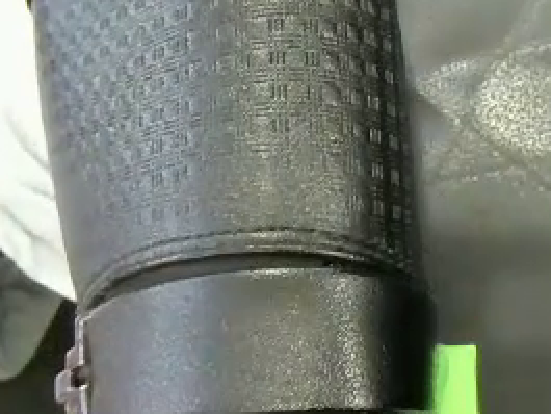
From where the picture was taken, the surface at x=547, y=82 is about 8.3 inches away.
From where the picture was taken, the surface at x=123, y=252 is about 4.7 inches away.
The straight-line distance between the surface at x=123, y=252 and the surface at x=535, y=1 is 6.1 inches.
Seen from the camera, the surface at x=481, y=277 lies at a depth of 8.6 inches.
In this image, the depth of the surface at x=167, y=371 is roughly 4.4 inches.
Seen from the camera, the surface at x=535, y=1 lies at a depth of 8.3 inches.
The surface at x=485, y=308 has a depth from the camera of 8.6 inches.
